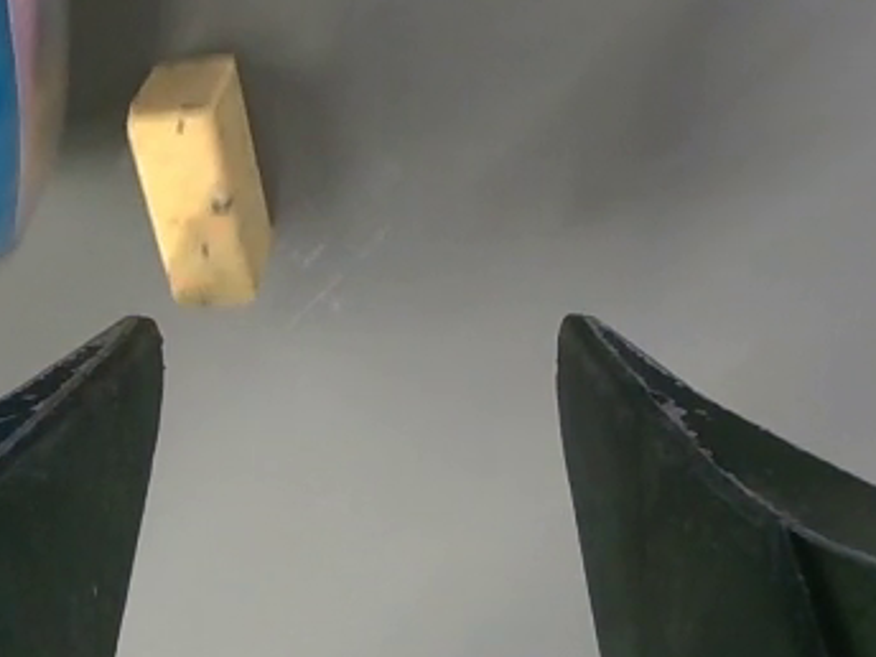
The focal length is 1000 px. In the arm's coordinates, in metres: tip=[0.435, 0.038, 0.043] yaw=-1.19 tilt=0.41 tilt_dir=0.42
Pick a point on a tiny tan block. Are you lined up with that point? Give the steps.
Tiny tan block: pixel (187, 120)
Going straight down, the gripper lands at: (360, 255)
Error right in the image ≈ -0.024 m
Error up in the image ≈ 0.033 m
Image right, in the arm's axes = (cos(yaw), sin(yaw)) = (cos(-1.19), sin(-1.19)) = (0.372, -0.928)
Image up, in the arm's axes = (-sin(yaw), cos(yaw)) = (0.928, 0.372)
Move = error right × image right + error up × image up = -0.024 × (0.372, -0.928) + 0.033 × (0.928, 0.372) = (0.022, 0.035) m
Goal = tip + move = (0.435, 0.038) + (0.022, 0.035) = (0.457, 0.073) m
Length of the move = √(0.022² + 0.035²) = 0.041 m
Lined up (within 0.02 m)? 0.041 ≥ 0.02, so no
